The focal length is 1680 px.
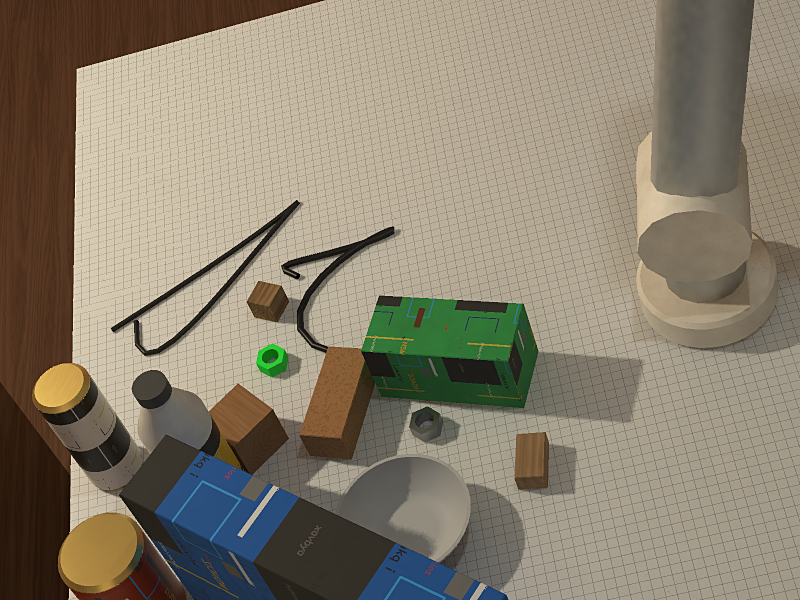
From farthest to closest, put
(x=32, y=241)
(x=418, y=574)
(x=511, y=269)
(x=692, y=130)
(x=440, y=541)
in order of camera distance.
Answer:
(x=32, y=241)
(x=511, y=269)
(x=440, y=541)
(x=692, y=130)
(x=418, y=574)

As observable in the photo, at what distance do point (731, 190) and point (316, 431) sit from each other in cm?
41.3

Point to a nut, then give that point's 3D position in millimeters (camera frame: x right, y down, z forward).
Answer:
[427,431], at (24, 115, 1466)

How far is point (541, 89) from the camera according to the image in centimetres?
170.8

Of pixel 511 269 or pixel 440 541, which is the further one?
pixel 511 269

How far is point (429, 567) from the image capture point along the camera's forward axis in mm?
1162

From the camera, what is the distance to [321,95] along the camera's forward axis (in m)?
1.784

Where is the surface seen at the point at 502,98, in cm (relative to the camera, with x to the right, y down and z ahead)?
(10.5, -20.6, 171.4)

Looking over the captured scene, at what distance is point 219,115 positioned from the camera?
5.922 ft

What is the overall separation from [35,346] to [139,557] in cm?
146.7

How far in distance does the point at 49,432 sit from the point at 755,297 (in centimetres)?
148.3

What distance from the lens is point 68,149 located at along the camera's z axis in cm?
303.2

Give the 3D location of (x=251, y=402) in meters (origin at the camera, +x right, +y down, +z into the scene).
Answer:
(-0.132, 0.091, 1.490)

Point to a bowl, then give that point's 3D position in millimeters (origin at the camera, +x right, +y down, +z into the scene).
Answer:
(410, 503), at (9, 174, 1437)

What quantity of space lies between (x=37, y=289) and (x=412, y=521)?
61.19 inches

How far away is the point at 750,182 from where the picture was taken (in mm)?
1565

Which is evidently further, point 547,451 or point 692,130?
point 547,451

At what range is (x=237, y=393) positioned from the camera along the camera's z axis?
4.922 feet

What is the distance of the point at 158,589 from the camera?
4.523ft
